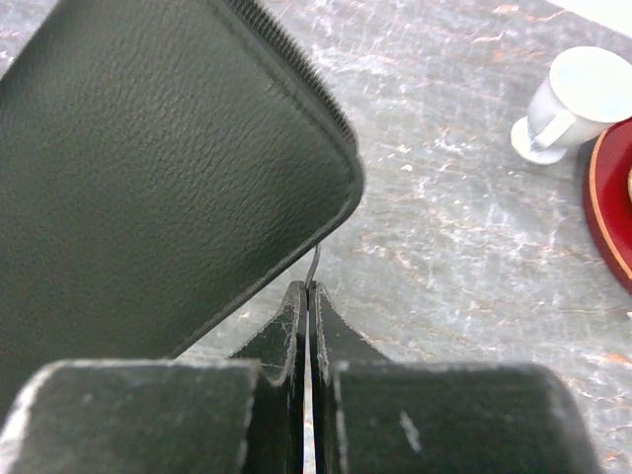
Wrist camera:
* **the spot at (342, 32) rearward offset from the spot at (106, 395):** 45.8 cm
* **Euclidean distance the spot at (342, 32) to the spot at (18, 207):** 45.3 cm
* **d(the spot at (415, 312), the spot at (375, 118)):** 22.5 cm
